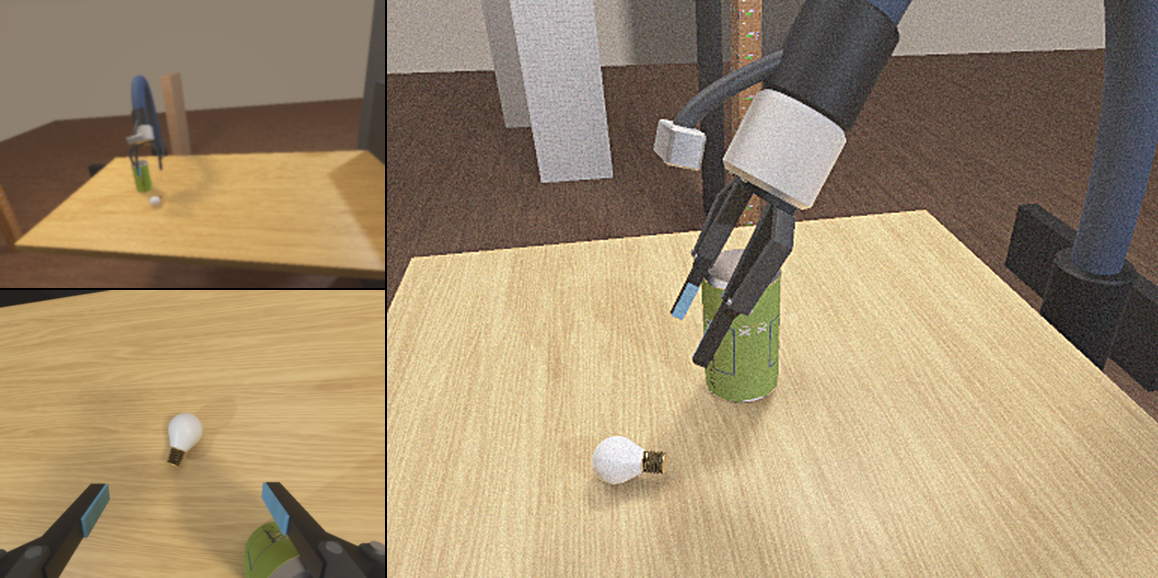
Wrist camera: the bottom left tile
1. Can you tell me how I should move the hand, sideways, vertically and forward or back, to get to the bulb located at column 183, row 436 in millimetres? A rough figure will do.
left: 3, up: 3, forward: 91
